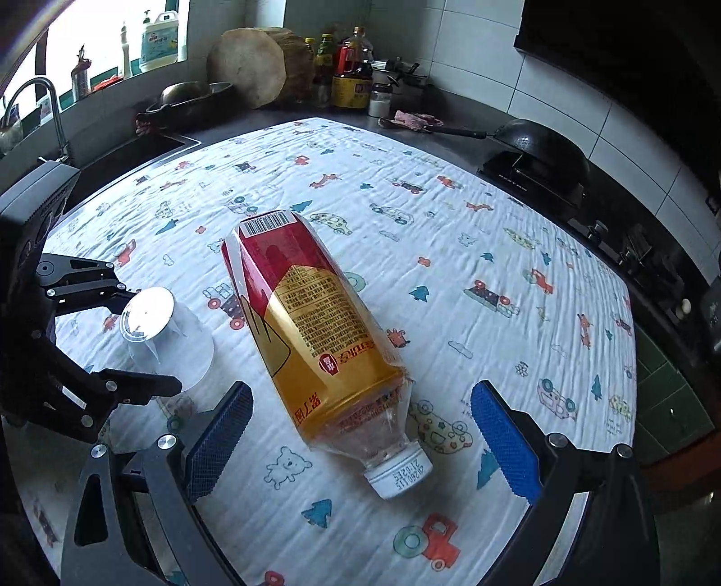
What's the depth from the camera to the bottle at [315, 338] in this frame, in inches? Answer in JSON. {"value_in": 4.8}
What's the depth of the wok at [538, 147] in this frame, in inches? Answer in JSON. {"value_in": 19.7}
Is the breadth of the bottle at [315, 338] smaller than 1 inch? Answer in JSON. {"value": false}
